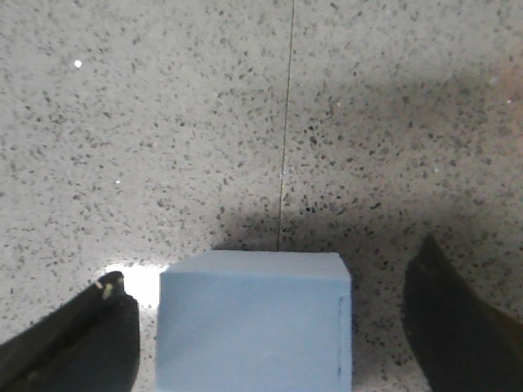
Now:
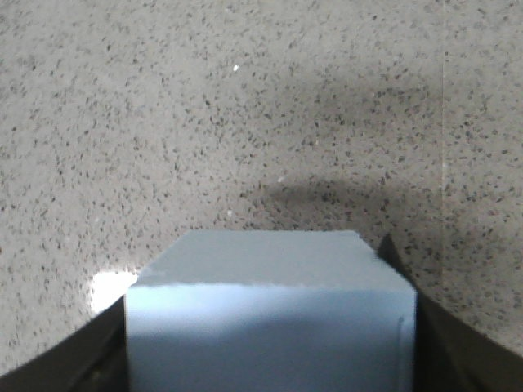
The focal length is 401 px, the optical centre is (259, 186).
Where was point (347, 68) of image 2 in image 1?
[191, 66]
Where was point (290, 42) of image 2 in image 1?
[134, 37]
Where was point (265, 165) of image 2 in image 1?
[101, 167]
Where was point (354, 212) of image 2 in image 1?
[189, 220]
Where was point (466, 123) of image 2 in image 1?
[310, 128]
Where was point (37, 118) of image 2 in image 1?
out of view
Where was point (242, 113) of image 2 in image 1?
[81, 112]
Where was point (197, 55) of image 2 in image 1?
[41, 51]
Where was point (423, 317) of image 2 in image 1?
on the gripper
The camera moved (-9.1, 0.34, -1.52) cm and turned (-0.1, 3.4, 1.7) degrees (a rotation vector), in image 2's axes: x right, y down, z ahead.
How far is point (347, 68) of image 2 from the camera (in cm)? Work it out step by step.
Same point in image 1: (191, 66)
Lens distortion: small
Without the rotation = (191, 66) rotated by (0.1, -3.4, -1.7) degrees = (163, 66)
Shift in x = 163 - 347 = -184 px
Pixels from centre = 163 - 259 = -96 px
Depth = (focal length * move right - pixels from centre * move ahead) / shift = (401 * (-9.1) - (-96) * (-1.52)) / (-184) = (-3649.1 - 145.92) / (-184) = -3795.02 / (-184) = 20.6 cm
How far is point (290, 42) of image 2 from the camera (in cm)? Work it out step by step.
Same point in image 1: (134, 37)
Lens distortion: small
Without the rotation = (134, 37) rotated by (0.1, -3.4, -1.7) degrees = (103, 37)
Shift in x = 103 - 290 = -187 px
Pixels from centre = 103 - 259 = -156 px
Depth = (focal length * move right - pixels from centre * move ahead) / shift = (401 * (-9.1) - (-156) * (-1.52)) / (-187) = (-3649.1 - 237.12) / (-187) = -3886.22 / (-187) = 20.8 cm
